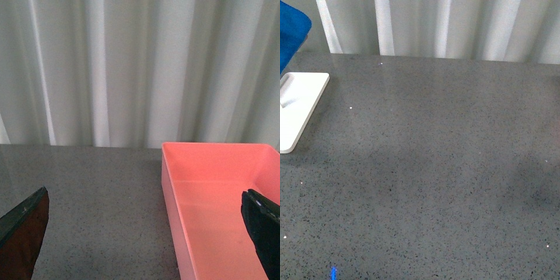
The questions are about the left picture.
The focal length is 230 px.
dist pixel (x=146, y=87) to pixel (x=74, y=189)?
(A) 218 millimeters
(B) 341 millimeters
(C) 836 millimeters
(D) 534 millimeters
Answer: B
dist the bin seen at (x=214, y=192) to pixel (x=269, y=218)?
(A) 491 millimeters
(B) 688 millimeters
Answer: A
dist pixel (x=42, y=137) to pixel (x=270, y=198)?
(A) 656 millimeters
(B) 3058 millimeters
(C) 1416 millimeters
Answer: A
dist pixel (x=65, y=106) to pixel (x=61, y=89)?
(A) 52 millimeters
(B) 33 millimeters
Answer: A
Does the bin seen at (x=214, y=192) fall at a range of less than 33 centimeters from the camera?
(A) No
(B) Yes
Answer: A
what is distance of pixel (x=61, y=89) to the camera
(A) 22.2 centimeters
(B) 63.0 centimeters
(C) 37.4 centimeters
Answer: B
